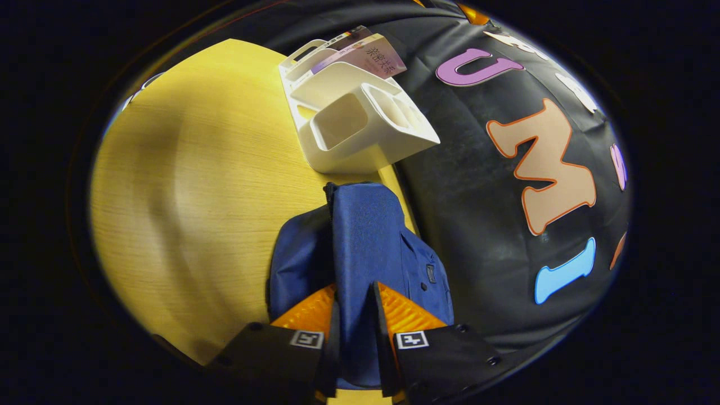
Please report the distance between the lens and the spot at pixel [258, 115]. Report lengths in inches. The camera is 7.1 inches from the spot at pixel [258, 115].
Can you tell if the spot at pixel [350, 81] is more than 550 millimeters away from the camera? No.
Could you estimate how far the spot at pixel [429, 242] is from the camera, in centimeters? 54.1 centimeters or so.
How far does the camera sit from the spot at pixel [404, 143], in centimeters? Roughly 23.1 centimeters from the viewpoint.
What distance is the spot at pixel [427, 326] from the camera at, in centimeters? It's about 7.3 centimeters away.
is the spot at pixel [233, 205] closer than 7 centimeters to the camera No.
